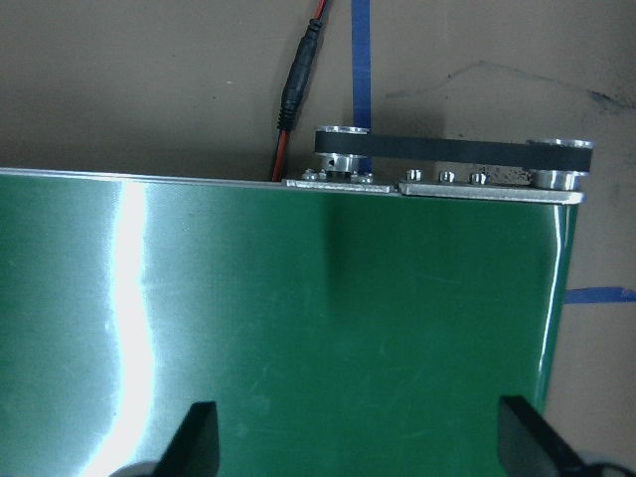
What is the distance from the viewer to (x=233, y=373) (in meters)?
0.216

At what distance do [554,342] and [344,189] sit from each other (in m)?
0.122

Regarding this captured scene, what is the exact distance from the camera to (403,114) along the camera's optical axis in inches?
10.23

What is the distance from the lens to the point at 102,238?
0.205 meters

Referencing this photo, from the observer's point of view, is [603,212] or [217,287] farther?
[603,212]

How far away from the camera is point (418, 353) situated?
0.213 meters

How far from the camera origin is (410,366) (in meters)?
0.214

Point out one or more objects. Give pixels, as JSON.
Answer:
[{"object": "red cable", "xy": [298, 89]}]

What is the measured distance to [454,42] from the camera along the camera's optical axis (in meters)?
0.252

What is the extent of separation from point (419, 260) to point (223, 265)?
88mm

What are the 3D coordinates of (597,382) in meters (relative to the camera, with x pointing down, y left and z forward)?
(0.094, -0.175, 0.292)

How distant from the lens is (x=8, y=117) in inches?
10.35

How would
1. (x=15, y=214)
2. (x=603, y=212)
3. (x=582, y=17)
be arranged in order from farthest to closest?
(x=603, y=212), (x=582, y=17), (x=15, y=214)

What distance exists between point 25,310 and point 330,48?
20.2 centimetres

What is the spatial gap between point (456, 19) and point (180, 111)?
0.162m

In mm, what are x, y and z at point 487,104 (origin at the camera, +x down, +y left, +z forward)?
(-74, -92, 258)

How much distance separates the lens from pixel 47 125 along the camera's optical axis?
0.264 m

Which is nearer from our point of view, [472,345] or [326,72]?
[472,345]
